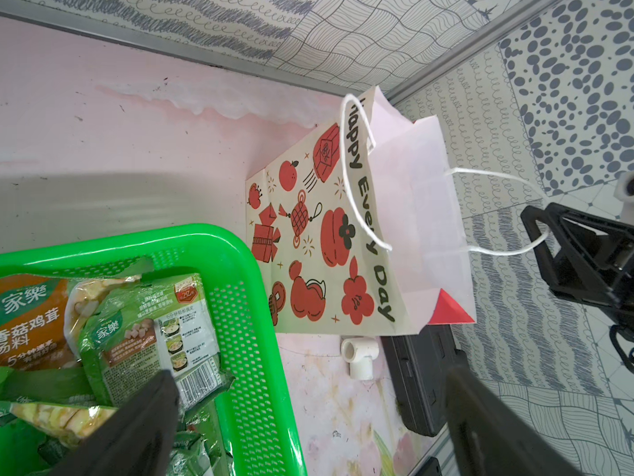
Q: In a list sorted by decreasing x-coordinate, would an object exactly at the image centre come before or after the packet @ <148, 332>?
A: before
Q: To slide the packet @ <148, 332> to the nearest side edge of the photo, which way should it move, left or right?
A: left
